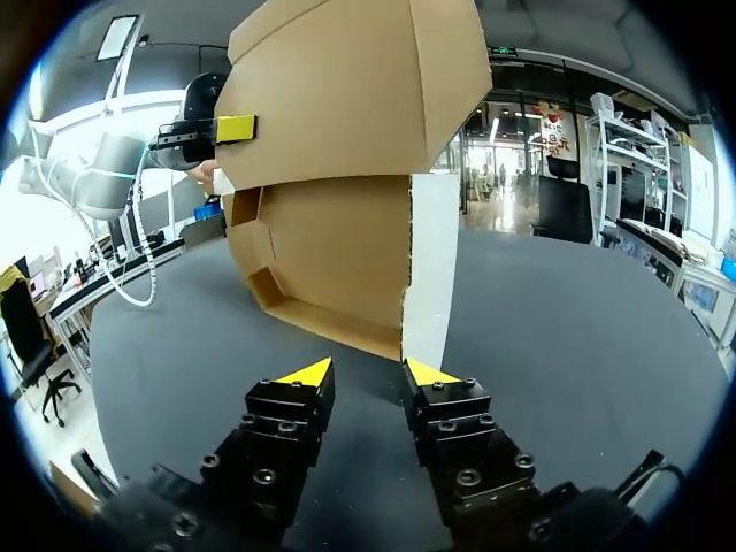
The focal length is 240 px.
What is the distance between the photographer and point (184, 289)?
13.32 inches

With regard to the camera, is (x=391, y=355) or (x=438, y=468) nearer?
(x=438, y=468)

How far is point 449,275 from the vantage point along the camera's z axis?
0.12 m

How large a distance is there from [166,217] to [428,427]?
3.23m

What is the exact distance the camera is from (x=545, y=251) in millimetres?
373

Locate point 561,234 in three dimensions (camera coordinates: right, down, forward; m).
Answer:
(1.277, -0.281, 1.230)

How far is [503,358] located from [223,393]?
0.22 meters

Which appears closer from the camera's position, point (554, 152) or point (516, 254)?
point (516, 254)

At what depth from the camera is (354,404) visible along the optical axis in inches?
5.61

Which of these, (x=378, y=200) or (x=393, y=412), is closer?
(x=393, y=412)

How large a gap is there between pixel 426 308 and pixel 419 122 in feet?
0.31

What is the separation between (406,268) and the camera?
7.49 inches

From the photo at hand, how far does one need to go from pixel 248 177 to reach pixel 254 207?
0.216ft

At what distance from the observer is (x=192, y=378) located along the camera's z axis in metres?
0.16

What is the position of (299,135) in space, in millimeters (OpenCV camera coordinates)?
(-48, -96, 140)

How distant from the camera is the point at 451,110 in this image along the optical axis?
90 mm

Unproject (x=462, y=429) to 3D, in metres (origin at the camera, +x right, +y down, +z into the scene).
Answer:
(0.031, 0.051, 0.065)

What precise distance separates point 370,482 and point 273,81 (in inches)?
10.65

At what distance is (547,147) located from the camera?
207.3cm

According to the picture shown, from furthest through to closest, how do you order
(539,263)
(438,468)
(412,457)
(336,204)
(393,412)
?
(539,263) > (336,204) > (393,412) > (412,457) > (438,468)

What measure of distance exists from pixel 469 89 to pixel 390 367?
0.598 ft

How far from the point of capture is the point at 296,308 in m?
0.26

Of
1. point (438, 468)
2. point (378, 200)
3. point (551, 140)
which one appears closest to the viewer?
point (438, 468)
